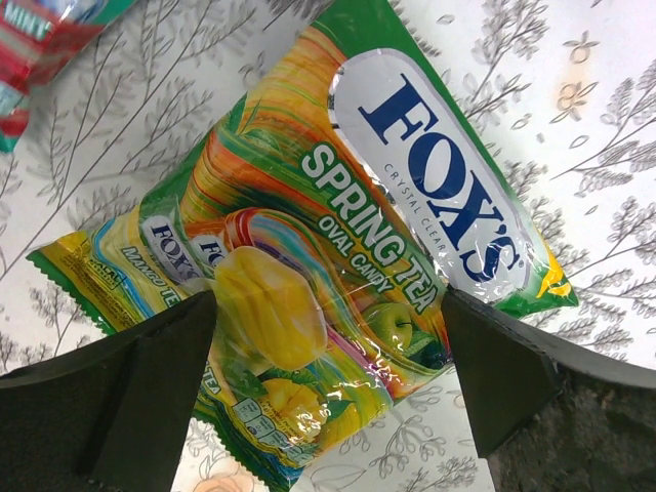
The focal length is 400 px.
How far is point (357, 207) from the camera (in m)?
0.130
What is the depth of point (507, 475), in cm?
9.8
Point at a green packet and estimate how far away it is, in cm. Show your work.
Location: (344, 194)
Edges: (210, 132), (421, 386)
Span in the image = √((421 - 210)² + (386 - 132)²) = 330 px
True span ≈ 11.6 cm
Distance = focal length × true span / span in the image = 400 × 11.6 / 330 = 14.1 cm
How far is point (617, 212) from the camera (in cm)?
15.6
